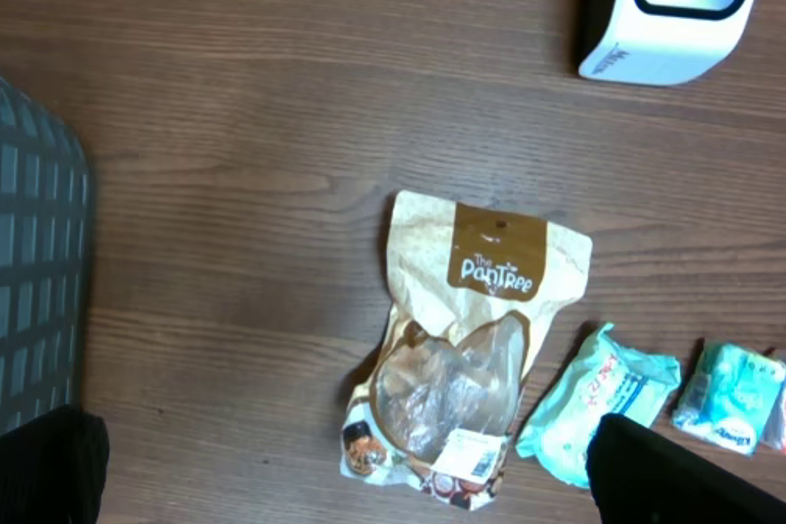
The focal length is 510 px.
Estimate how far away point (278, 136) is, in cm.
39.2
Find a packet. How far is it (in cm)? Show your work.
Pixel: (485, 265)
Opposite edges: (432, 494), (498, 212)
Span in pixels = sqrt((498 - 432)^2 + (494 - 212)^2) = 290 px
Real span ≈ 21.2 cm
Depth = focal length * real span / span in pixels = 510 * 21.2 / 290 = 37.3 cm
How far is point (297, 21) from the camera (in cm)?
39.1
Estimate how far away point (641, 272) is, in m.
0.40
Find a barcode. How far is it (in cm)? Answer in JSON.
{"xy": [482, 471], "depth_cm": 37.4}
